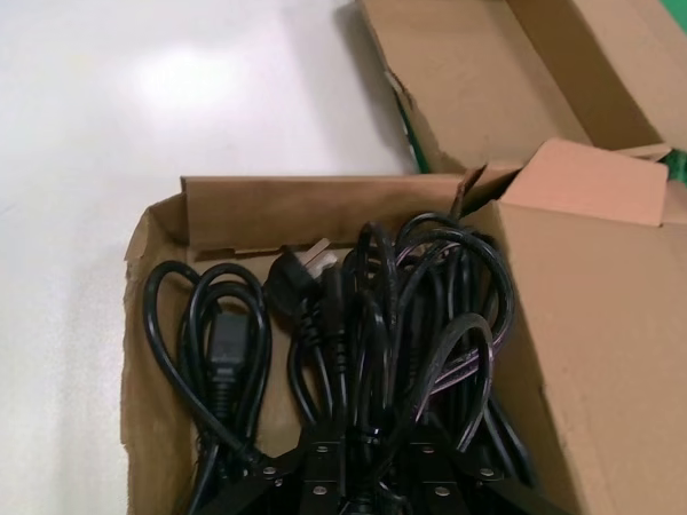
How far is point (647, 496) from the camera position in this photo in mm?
250

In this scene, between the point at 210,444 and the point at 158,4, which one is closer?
the point at 210,444

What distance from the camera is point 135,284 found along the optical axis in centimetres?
22.6

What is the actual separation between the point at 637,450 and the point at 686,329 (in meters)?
0.122

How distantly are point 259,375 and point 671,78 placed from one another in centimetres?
51.0

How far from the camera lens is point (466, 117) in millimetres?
383

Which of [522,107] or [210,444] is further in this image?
[522,107]

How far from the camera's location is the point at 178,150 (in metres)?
0.317

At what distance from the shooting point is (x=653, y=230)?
1.198 ft

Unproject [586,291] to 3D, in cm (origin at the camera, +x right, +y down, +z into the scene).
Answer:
(16.8, 2.3, 31.0)

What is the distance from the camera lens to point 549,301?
0.938 feet

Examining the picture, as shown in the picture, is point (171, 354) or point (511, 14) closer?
point (171, 354)

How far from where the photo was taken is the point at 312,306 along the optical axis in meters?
0.257

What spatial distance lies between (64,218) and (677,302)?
438mm

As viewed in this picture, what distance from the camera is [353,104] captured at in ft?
1.203

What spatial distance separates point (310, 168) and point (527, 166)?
150mm

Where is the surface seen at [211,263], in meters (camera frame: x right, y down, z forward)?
(-0.083, 0.004, 0.280)
